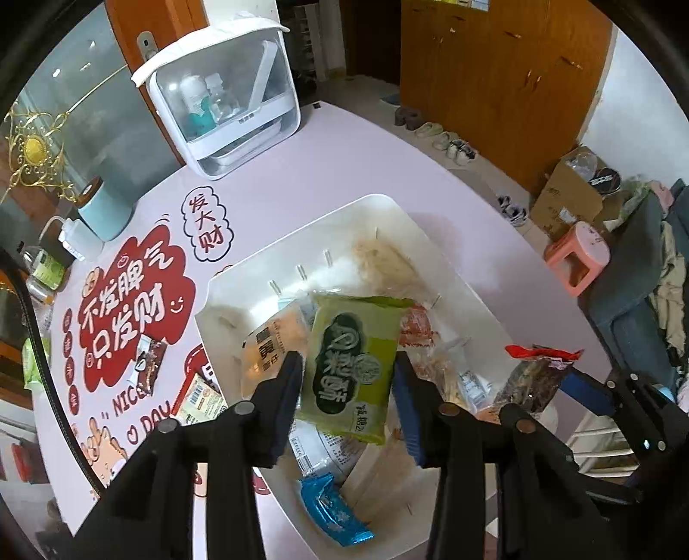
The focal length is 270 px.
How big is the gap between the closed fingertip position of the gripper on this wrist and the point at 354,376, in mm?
23

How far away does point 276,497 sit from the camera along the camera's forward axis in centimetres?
16.1

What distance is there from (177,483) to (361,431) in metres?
0.08

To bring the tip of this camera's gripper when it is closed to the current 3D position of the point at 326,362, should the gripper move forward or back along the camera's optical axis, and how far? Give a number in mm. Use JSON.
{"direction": "back", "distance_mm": 20}

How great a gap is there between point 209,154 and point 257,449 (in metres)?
0.50

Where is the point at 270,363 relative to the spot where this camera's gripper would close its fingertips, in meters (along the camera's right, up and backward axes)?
(-0.063, -0.028, -0.091)

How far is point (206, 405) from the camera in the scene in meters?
0.27

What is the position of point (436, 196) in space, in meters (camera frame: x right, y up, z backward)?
(0.152, 0.155, -0.393)

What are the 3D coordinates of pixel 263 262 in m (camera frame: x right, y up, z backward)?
(-0.085, 0.032, -0.277)

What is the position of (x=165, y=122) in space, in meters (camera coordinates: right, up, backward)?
(-0.325, 0.311, -0.328)

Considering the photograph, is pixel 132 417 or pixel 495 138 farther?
pixel 495 138

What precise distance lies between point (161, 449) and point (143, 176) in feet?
2.43

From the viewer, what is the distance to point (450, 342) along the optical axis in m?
0.29

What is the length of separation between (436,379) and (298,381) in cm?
16.1

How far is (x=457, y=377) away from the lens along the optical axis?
23.8 centimetres

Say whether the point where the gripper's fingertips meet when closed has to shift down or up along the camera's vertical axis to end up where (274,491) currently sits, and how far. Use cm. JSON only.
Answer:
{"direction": "down", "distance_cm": 12.7}

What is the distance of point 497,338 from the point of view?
0.704 ft

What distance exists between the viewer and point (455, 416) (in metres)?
0.07

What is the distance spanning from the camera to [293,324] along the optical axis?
0.25m

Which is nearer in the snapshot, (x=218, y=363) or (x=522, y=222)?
(x=218, y=363)

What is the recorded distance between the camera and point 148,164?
0.49 meters

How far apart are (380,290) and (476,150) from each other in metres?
1.80

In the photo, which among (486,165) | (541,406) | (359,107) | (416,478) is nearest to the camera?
(541,406)

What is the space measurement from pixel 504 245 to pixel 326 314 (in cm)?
34.8

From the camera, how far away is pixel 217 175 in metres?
0.46

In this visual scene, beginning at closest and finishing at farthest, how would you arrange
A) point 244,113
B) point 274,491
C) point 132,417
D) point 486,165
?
point 274,491 < point 132,417 < point 244,113 < point 486,165

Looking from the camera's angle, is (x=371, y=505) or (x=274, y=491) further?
(x=371, y=505)
